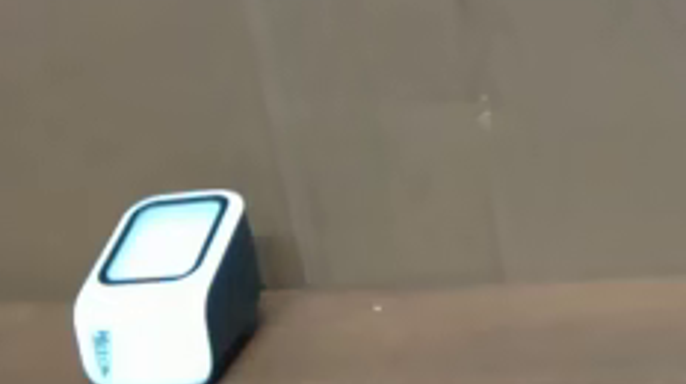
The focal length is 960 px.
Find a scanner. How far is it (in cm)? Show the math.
Position in the image: (167, 290)
Edge pixels: (81, 292), (261, 292)
Apparent size = 261 - 81 = 180 px
True size ≈ 11.4 cm
Depth = focal length · true size / apparent size = 960 · 11.4 / 180 = 60.8 cm
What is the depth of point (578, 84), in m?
0.576
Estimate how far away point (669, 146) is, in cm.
57.5
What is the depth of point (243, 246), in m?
0.621
